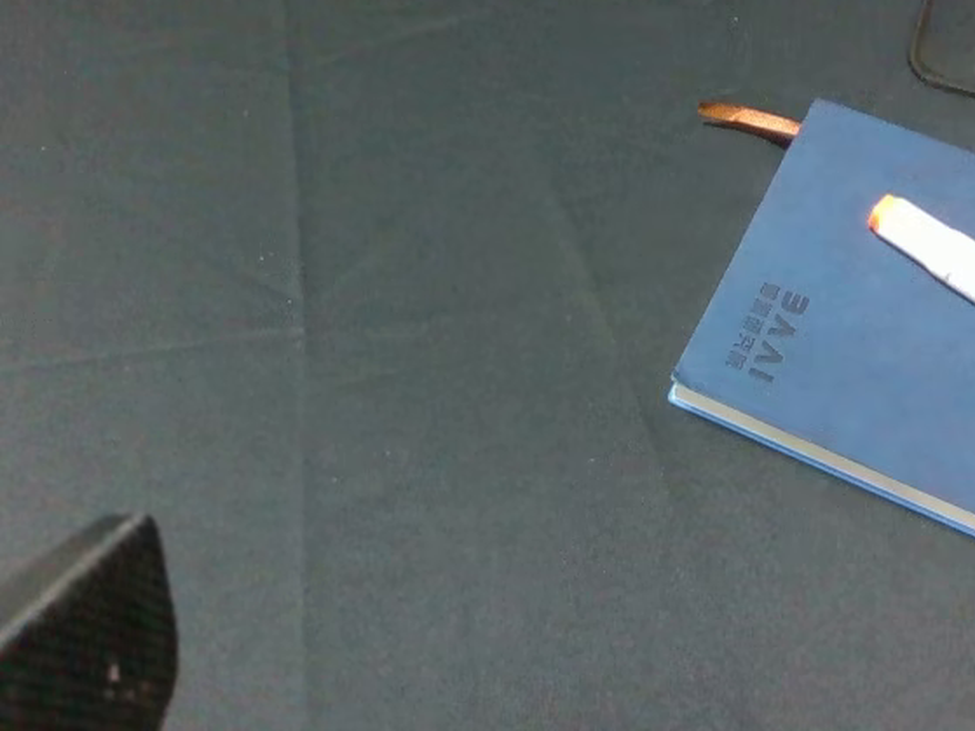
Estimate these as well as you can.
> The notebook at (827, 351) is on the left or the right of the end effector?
right
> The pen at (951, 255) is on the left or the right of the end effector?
right
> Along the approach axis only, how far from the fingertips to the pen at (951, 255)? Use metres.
about 0.266 m
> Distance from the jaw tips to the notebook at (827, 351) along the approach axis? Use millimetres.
about 244 mm
